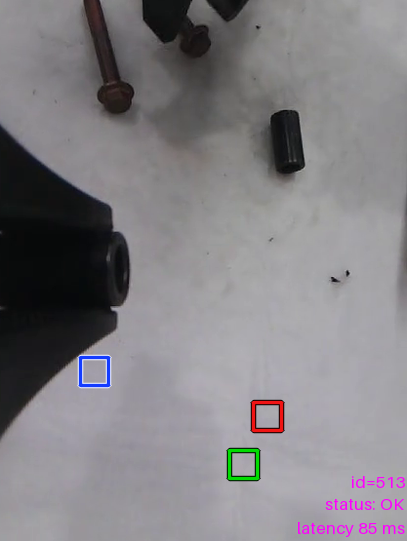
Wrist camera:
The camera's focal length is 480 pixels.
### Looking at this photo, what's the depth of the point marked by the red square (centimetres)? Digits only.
24.7

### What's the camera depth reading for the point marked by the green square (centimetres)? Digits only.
24.1

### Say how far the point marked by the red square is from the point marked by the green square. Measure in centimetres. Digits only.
2.6

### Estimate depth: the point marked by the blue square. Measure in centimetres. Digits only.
23.9

